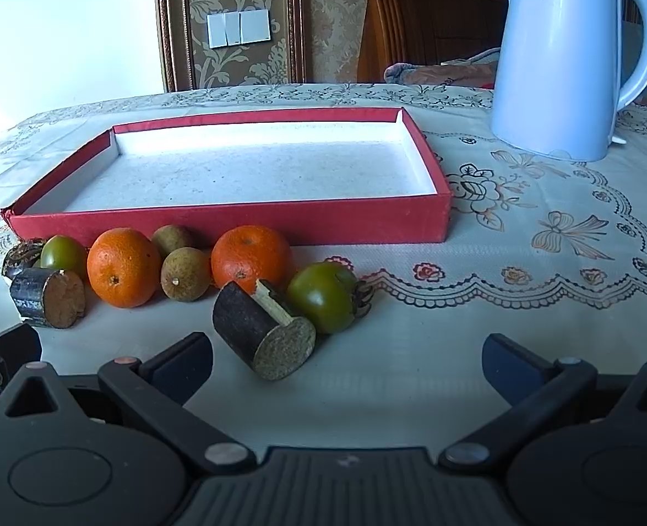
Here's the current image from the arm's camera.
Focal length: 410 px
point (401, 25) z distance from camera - 43.9 in
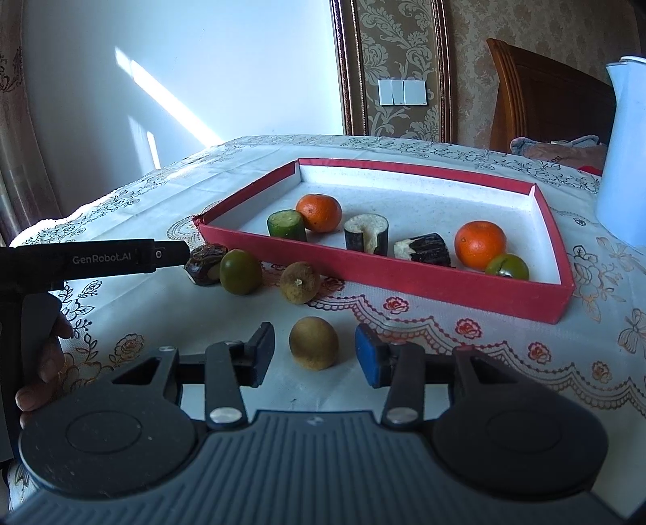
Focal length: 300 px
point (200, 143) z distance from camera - 37.6 in
